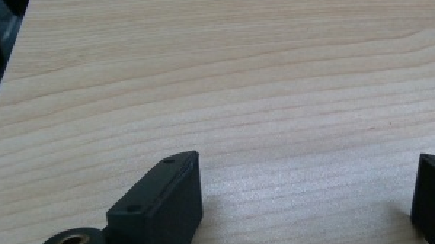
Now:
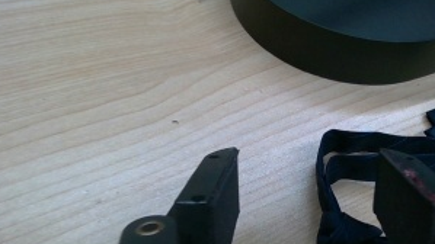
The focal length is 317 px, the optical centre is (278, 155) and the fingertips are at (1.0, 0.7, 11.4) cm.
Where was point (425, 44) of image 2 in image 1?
out of view
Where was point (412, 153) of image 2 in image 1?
out of view
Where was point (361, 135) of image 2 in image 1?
out of view
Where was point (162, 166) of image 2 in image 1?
[432, 107]
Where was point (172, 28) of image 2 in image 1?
out of view
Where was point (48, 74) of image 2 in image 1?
[308, 9]
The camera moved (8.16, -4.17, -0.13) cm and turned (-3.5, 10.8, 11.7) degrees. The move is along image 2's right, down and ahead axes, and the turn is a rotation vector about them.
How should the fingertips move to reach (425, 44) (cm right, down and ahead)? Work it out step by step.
Match in image 1: out of view, so can't triangulate
Estimated depth ≈ 14.2 cm
Right of the camera ≈ 6.7 cm
Down from the camera ≈ -5.1 cm
From the fingertips = (right, down, depth) - fingertips = (6.7, -5.1, 14.2) - (1.0, 0.7, 11.4) = (5.7, -5.8, 2.8) cm
Between the fingers? no
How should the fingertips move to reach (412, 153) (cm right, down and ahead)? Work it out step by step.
Match in image 1: out of view, so can't triangulate
Estimated depth ≈ 13.9 cm
Right of the camera = (x - centre x) * depth / focal length = (412 - 278) * 13.9 / 317 = 5.9 cm
Down from the camera = (y - centre y) * depth / focal length = (153 - 155) * 13.9 / 317 = -0.1 cm
From the fingertips = (right, down, depth) - fingertips = (5.9, -0.1, 13.9) - (1.0, 0.7, 11.4) = (4.9, -0.8, 2.5) cm
Between the fingers? no
